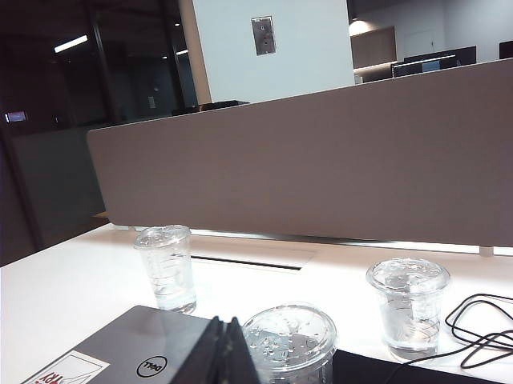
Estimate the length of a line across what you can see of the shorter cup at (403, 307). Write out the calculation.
Physical span ≈ 11.2 cm
Endpoints: (399, 350), (409, 258)
Span in the image = √((409 - 399)² + (350 - 258)²) = 93 px
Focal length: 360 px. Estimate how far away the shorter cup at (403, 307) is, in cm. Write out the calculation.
Depth = focal length × physical span / span in the image = 360 × 11.2 / 93 = 43.4 cm
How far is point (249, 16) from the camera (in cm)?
227.9
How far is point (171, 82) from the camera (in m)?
4.251
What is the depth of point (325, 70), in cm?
244.1
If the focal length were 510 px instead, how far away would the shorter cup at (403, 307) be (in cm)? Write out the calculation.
Depth = focal length × physical span / span in the image = 510 × 11.2 / 93 = 61.4 cm
